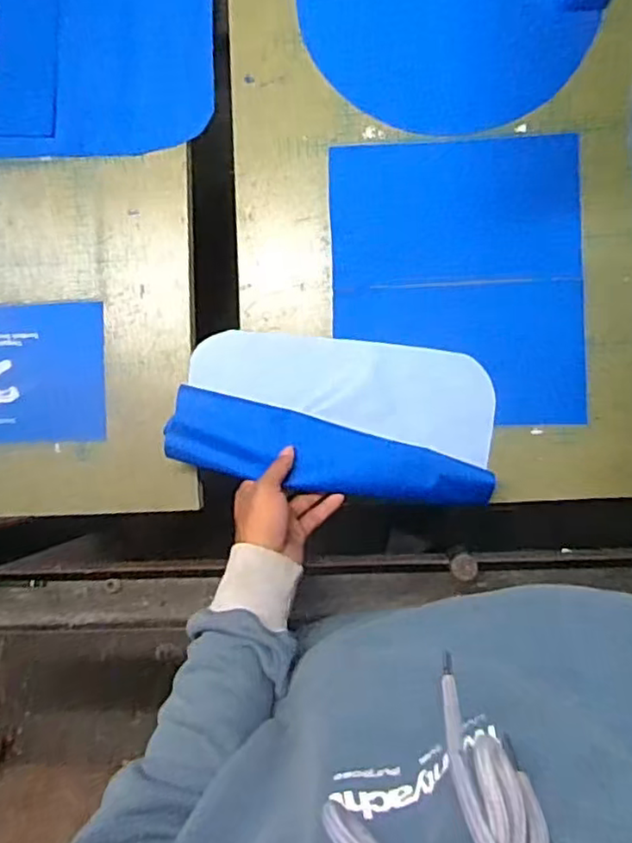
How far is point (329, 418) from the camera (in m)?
0.642
